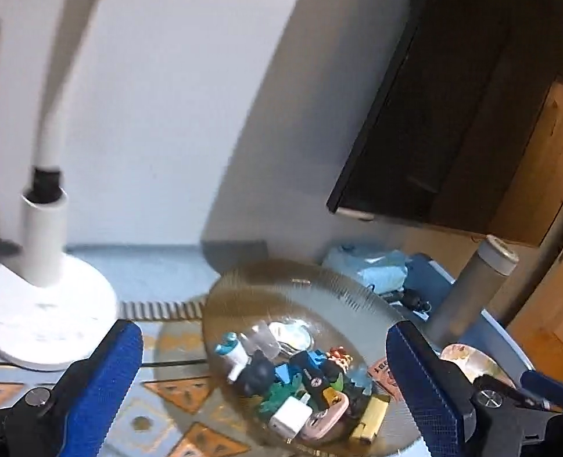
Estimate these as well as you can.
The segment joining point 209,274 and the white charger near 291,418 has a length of 24 centimeters.
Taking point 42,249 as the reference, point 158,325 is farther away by 8 centimeters.
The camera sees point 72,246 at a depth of 39 centimeters.
